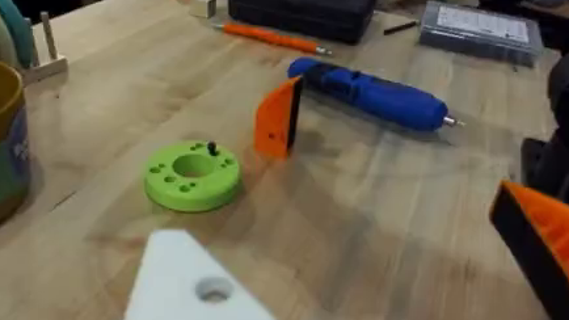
(1) Tell me how far it is between the green disc seen at (190, 176) and the small dark screw seen at (210, 148).
Solution: 1.3 inches
(2) Can you measure the spot at (522, 41) to the spot at (241, 281)?
Solution: 26.8 inches
(3) What distance separates the small dark screw seen at (210, 148) from the camera?
Solution: 17.8 inches
(4) What's the depth of the spot at (353, 32) in this frame?
Solution: 30.3 inches
